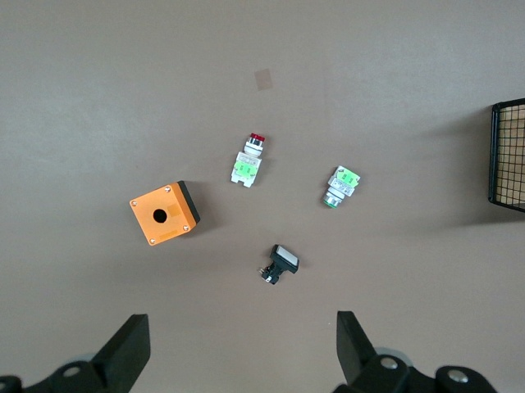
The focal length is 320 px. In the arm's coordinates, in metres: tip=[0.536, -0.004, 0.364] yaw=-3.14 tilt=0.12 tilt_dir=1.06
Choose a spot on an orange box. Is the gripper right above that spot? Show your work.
Orange box: pixel (166, 214)
Where the gripper would land: (271, 195)
Gap right in the image: about -0.160 m
Gap up in the image: about -0.020 m
Image right, in the arm's axes = (cos(yaw), sin(yaw)) = (cos(-3.14), sin(-3.14)) = (-1.000, -0.002)
Image up, in the arm's axes = (-sin(yaw), cos(yaw)) = (0.002, -1.000)
Move = gap right * image right + gap up * image up = -0.160 * (-1.000, -0.002) + (-0.020) * (0.002, -1.000) = (0.160, 0.020) m
Goal = tip + move = (0.536, -0.004) + (0.160, 0.020) = (0.696, 0.016) m
Length of the move = sqrt(0.160^2 + 0.020^2) = 0.161 m
Lined up (within 0.02 m)? 0.161 >= 0.02, so no
